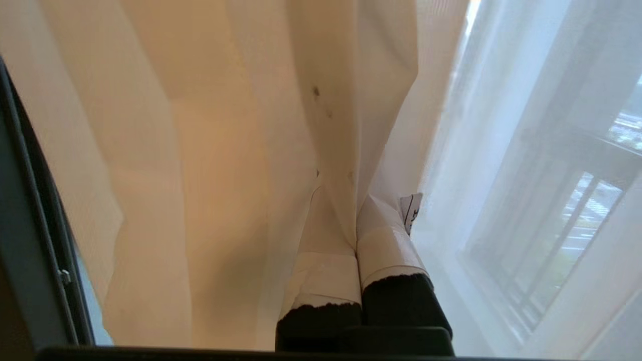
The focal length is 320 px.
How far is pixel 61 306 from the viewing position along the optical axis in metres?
0.463

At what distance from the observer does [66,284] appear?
460mm

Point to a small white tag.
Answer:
(411,213)

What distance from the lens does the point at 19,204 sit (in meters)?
0.376

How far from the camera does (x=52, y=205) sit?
413mm

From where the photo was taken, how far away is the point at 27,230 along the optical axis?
39.1 cm

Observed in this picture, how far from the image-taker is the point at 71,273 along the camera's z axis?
461mm

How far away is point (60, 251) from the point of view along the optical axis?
1.436 feet

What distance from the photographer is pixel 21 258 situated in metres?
0.389
